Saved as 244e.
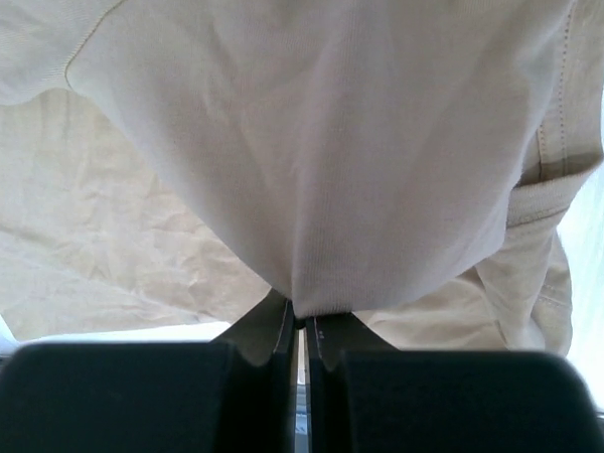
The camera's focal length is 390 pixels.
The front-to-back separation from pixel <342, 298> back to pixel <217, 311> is 190 millimetres.
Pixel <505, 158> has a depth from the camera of 141 millimetres.
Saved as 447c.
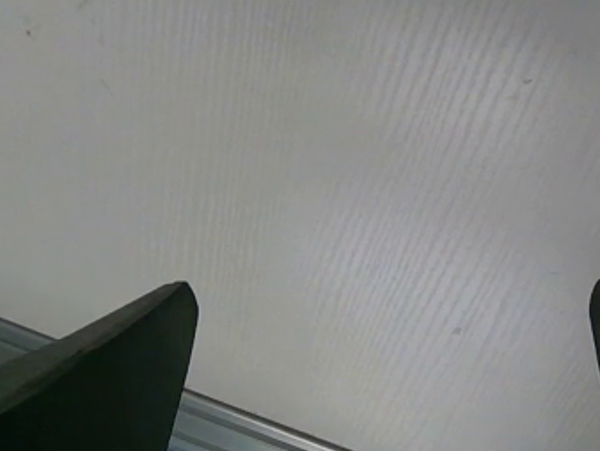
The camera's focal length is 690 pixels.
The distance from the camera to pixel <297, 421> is 424 millimetres.
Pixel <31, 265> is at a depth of 419 millimetres.
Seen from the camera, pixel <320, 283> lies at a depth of 354 millimetres.
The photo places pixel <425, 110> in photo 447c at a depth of 283 millimetres.
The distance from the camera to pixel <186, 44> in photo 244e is 163 millimetres.
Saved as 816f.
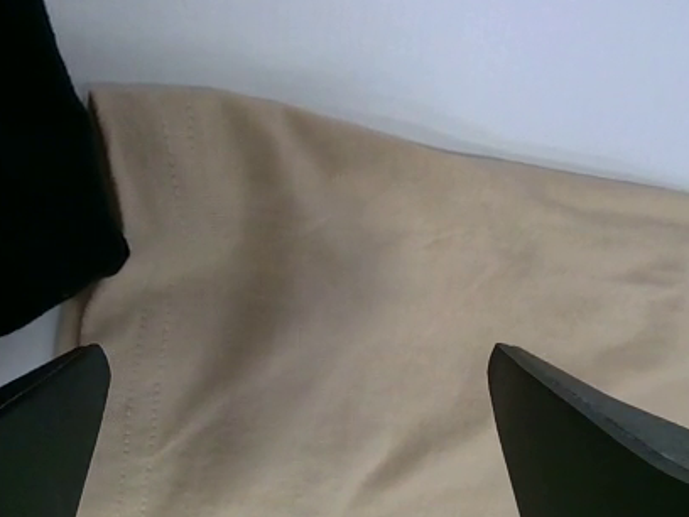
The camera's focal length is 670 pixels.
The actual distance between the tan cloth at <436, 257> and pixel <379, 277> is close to 18 millimetres.
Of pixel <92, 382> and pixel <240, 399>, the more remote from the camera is pixel <240, 399>.
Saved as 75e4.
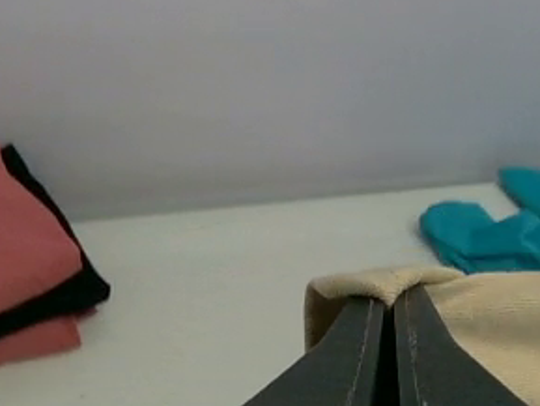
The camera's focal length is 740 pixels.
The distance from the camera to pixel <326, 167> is 1042 millimetres.
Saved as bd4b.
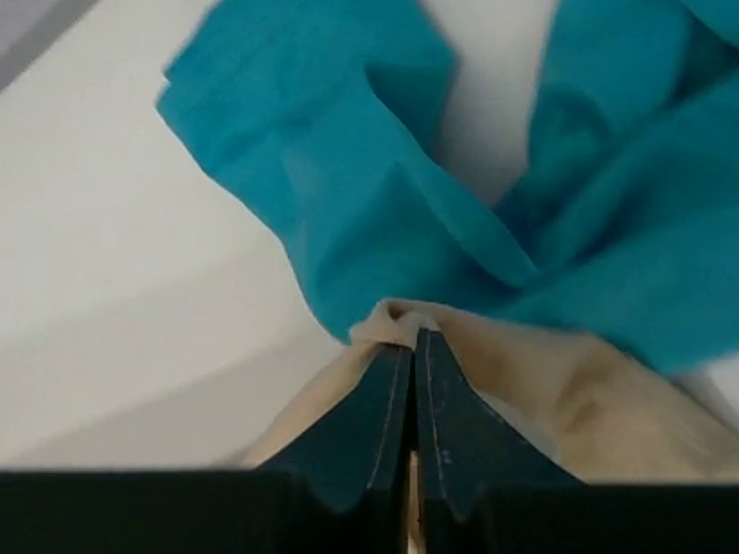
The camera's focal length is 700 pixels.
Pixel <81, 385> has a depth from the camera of 438 millimetres.
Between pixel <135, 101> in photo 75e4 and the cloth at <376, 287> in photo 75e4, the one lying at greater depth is pixel <135, 101> in photo 75e4.
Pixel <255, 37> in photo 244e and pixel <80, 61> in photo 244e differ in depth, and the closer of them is pixel <255, 37> in photo 244e.
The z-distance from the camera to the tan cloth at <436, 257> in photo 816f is 192 millimetres.
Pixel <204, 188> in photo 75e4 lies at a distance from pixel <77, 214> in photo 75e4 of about 160 millimetres.
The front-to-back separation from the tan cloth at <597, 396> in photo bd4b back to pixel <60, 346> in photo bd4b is 225 millimetres.
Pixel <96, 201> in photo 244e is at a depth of 274 millimetres.
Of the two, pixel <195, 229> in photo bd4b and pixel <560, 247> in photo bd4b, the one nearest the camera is pixel <560, 247> in photo bd4b.
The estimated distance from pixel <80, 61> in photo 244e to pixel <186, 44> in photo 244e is 61 millimetres.
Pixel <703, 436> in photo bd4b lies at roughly 236 millimetres from the camera.
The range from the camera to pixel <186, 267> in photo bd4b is 380 millimetres.
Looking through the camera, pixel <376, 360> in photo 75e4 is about 99 millimetres away.
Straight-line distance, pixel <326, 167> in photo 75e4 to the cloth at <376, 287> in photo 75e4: 915 millimetres.
